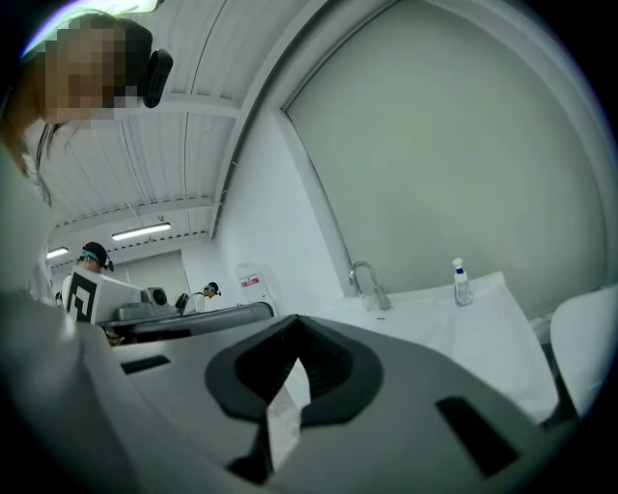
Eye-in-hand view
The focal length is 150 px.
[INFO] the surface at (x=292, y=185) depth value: 96.9 centimetres.
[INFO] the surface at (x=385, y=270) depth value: 74.8 centimetres.
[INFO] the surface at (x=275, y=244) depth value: 127.5 centimetres.
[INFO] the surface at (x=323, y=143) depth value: 87.6 centimetres.
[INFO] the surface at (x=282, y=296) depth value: 138.5 centimetres.
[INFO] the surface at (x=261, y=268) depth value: 162.3 centimetres.
